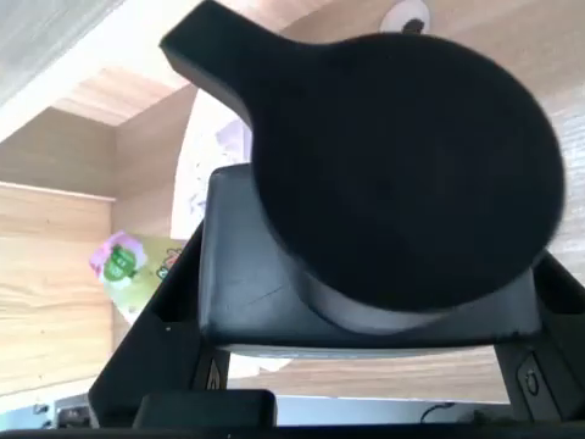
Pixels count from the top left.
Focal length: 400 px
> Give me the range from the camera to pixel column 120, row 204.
70.6 cm.
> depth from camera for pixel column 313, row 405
44.4 cm.
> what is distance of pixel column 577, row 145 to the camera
32.7 cm.
